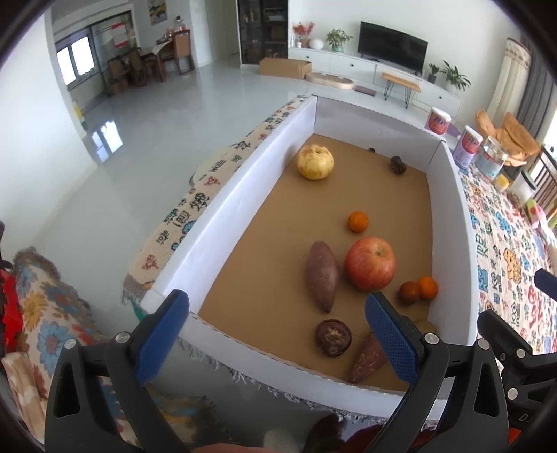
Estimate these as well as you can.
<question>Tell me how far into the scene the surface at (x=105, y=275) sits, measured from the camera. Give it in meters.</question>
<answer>Depth: 0.855 metres.</answer>
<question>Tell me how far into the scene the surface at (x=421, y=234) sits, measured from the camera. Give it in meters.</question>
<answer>Depth: 0.300 metres.</answer>
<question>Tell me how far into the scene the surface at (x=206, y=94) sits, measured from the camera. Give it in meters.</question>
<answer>Depth: 2.013 metres.</answer>
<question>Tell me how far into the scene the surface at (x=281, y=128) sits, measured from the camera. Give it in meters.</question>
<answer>Depth: 0.294 metres.</answer>
